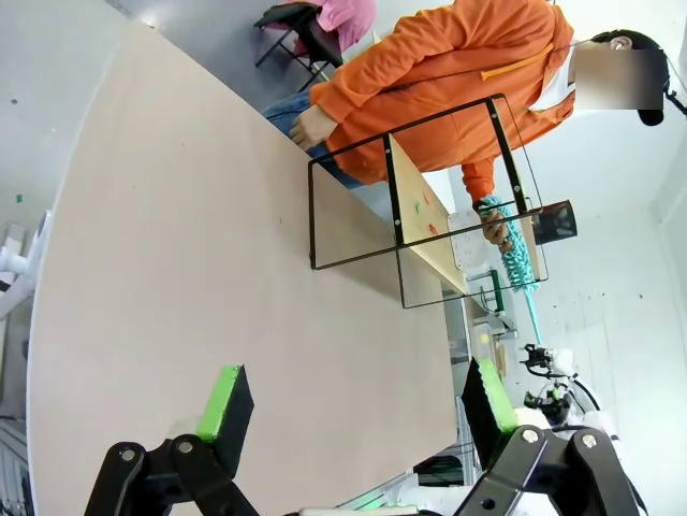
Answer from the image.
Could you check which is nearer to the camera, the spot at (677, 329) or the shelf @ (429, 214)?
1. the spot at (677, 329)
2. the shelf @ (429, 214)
2
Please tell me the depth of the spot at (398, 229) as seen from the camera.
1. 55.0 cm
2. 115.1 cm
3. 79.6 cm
1
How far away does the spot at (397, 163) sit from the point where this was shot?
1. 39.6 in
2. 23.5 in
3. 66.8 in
2
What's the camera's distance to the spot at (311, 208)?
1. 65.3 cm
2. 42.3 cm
1
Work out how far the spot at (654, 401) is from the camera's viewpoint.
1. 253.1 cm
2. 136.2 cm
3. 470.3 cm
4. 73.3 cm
1
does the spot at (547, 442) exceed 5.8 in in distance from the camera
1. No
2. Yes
1
